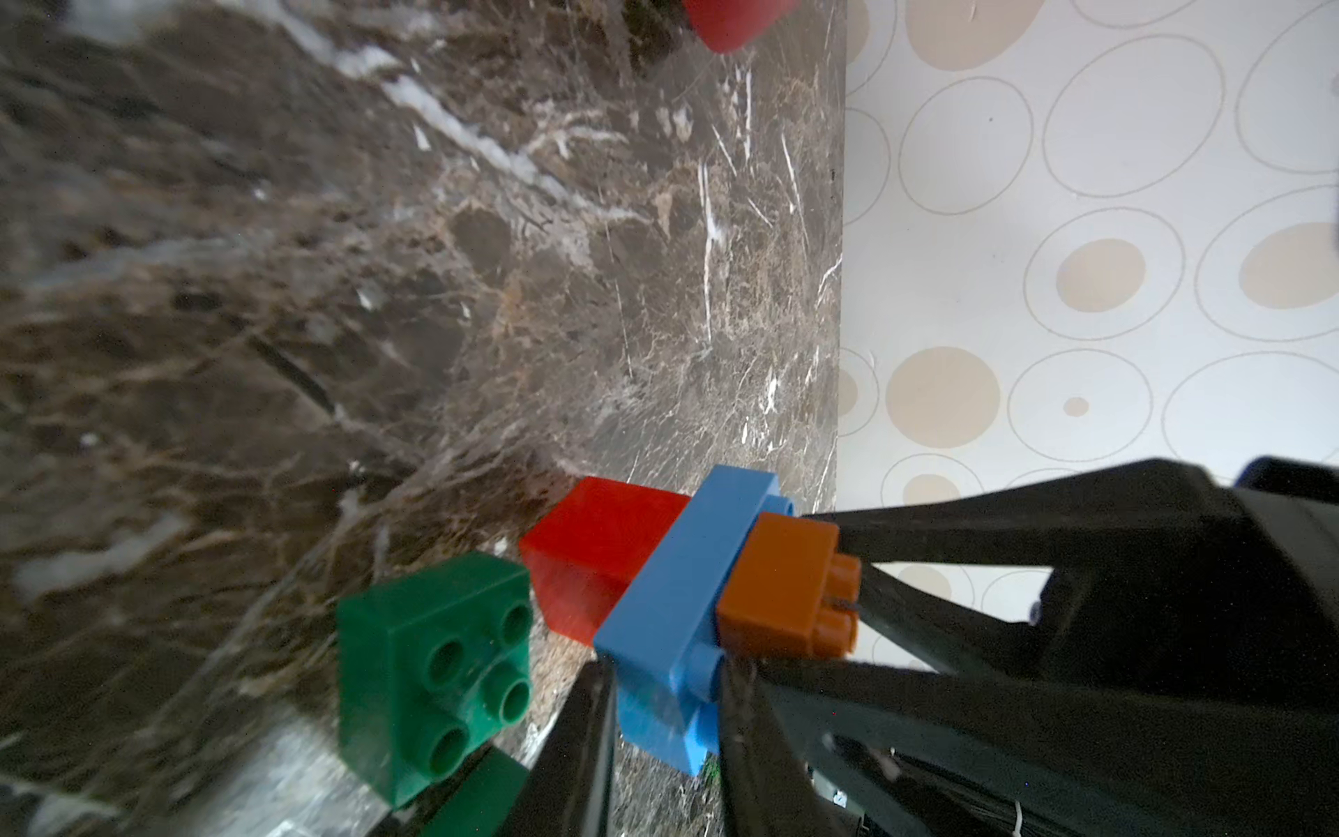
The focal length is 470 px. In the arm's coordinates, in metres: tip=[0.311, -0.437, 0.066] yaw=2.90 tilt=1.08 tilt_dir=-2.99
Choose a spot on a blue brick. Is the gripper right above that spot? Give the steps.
Blue brick: pixel (680, 580)
Where the gripper would land: (663, 683)
Gap right in the picture: about 0.011 m
Gap up in the picture: about 0.015 m
Picture right, in the arm's axes = (cos(yaw), sin(yaw)) = (cos(2.90), sin(2.90)) = (-0.971, 0.239)
Picture up, in the arm's axes = (-sin(yaw), cos(yaw)) = (-0.239, -0.971)
Move = gap right * picture right + gap up * picture up = 0.011 * (-0.971, 0.239) + 0.015 * (-0.239, -0.971) = (-0.014, -0.012) m
Goal = tip + move = (0.311, -0.437) + (-0.014, -0.012) = (0.297, -0.449) m
Length of the move = sqrt((-0.014)^2 + (-0.012)^2) = 0.018 m
Lined up (within 0.02 m)? 0.018 < 0.02, so yes
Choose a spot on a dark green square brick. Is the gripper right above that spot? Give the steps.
Dark green square brick: pixel (427, 652)
Where the gripper would land: (663, 683)
Gap right in the picture: about -0.031 m
Gap up in the picture: about 0.013 m
Picture right, in the arm's axes = (cos(yaw), sin(yaw)) = (cos(2.90), sin(2.90)) = (-0.971, 0.239)
Picture up, in the arm's axes = (-sin(yaw), cos(yaw)) = (-0.239, -0.971)
Move = gap right * picture right + gap up * picture up = -0.031 * (-0.971, 0.239) + 0.013 * (-0.239, -0.971) = (0.027, -0.020) m
Goal = tip + move = (0.311, -0.437) + (0.027, -0.020) = (0.338, -0.457) m
Length of the move = sqrt(0.027^2 + (-0.020)^2) = 0.034 m
Lined up (within 0.02 m)? 0.034 >= 0.02, so no
